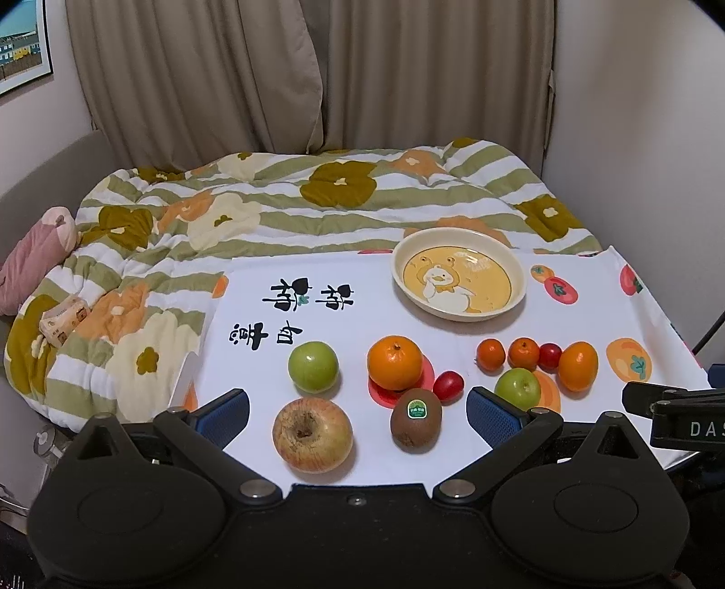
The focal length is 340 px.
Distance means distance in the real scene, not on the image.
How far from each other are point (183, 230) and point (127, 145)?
84.6cm

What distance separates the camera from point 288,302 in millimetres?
466

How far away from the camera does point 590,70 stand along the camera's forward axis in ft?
2.529

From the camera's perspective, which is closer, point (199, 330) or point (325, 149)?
point (199, 330)

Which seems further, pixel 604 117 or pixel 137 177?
pixel 137 177

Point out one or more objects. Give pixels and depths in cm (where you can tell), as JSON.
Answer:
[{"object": "striped flowered quilt", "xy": [281, 213], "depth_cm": 94.5}, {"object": "green apple", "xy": [314, 366], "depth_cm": 34.0}, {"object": "yellow duck bowl", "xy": [458, 280], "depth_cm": 47.2}, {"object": "tissue pack", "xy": [63, 317]}, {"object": "pink plush", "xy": [31, 258]}, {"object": "reddish apple", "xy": [312, 434], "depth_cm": 27.7}]

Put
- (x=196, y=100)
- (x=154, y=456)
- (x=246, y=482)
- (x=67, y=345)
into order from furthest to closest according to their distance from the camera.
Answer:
(x=196, y=100), (x=67, y=345), (x=154, y=456), (x=246, y=482)

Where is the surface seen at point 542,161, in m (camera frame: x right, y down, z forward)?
(0.885, -0.727, 1.315)

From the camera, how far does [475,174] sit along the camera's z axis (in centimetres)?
110.1

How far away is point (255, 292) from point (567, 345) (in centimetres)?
44.6

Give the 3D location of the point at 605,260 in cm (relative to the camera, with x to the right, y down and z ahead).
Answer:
(45.3, -9.8, 49.0)

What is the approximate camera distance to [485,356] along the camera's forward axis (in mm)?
357

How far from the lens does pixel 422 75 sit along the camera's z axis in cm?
111.4

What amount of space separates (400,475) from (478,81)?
1490 mm

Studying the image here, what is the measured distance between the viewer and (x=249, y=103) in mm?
1140

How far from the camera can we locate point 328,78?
1.074 m

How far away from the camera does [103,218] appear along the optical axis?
0.929 meters

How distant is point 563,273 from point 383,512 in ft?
1.822
